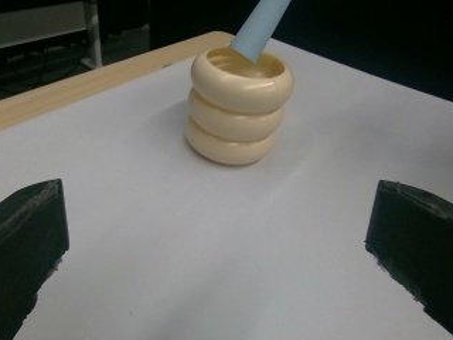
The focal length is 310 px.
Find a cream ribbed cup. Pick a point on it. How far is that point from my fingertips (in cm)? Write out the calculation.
Where the fingertips would meet: pixel (215, 190), depth ≈ 11.4 cm
Cream ribbed cup: pixel (241, 92), depth ≈ 27.6 cm
Forward = object depth − fingertip depth = 27.6 − 11.4 = 16.2 cm
Right of the fingertips ≈ 3.7 cm
Down from the fingertips ≈ -7.7 cm
Straight-line distance = √(forward² + right² + down²) = √(16.2² + 3.7² + (-7.7)²) = 18.3 cm
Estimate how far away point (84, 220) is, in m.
0.262
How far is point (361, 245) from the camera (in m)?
0.276
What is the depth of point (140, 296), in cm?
22.0
